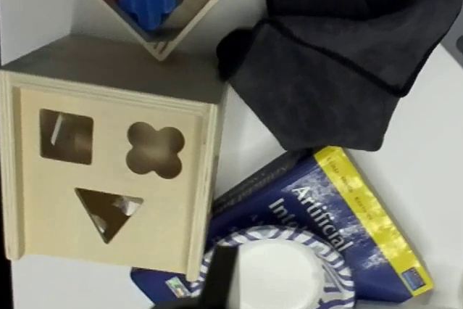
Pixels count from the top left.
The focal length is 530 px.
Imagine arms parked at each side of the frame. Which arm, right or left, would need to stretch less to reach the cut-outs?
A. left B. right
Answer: A. left
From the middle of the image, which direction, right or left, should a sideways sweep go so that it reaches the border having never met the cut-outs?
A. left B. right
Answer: B. right
